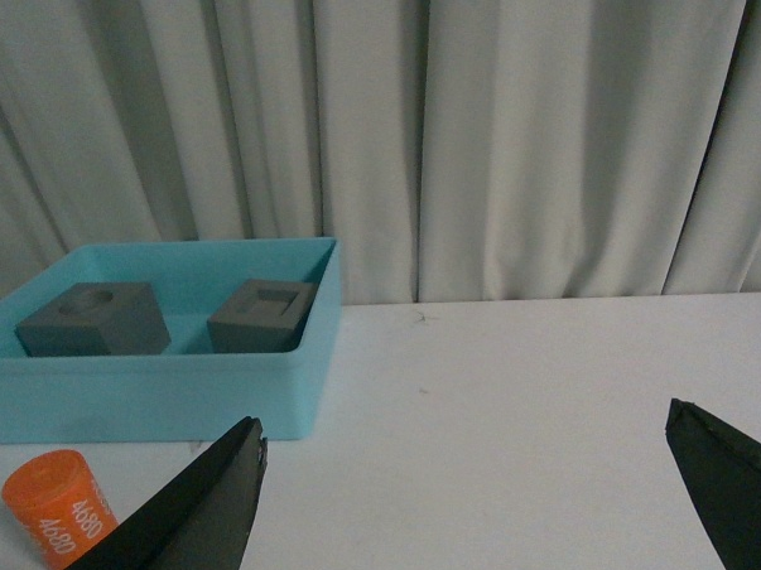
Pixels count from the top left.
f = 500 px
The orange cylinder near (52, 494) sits 33.5cm from the gripper's fingertips.
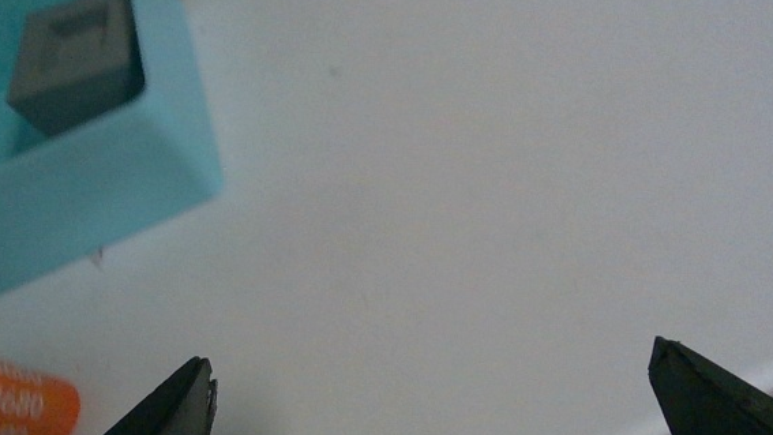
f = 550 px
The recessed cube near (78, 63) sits 35.3cm from the gripper's fingertips.
